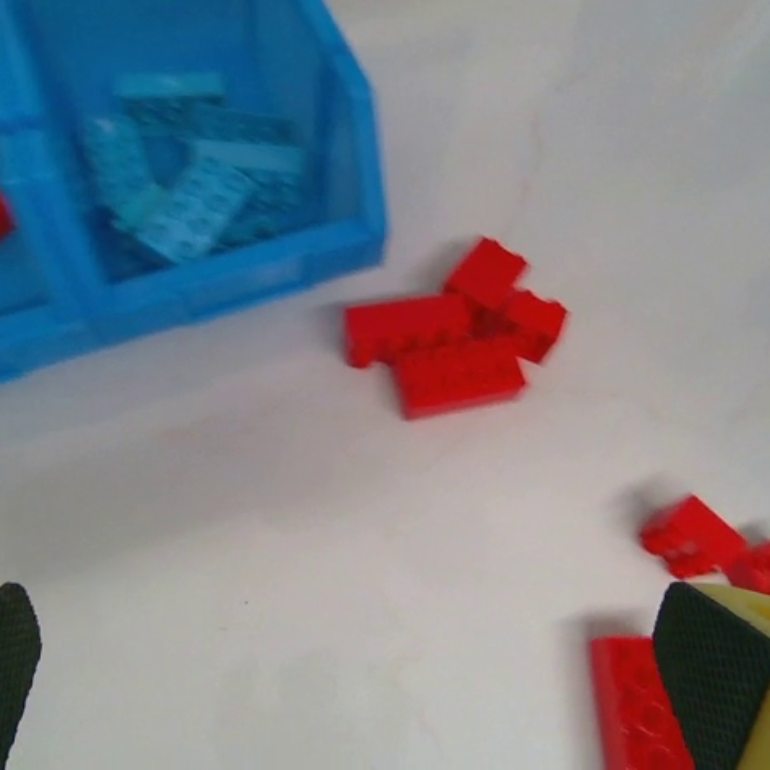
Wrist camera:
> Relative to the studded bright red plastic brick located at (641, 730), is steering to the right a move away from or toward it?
toward
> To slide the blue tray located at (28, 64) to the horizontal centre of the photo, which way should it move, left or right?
right
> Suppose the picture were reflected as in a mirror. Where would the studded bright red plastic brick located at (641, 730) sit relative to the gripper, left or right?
left
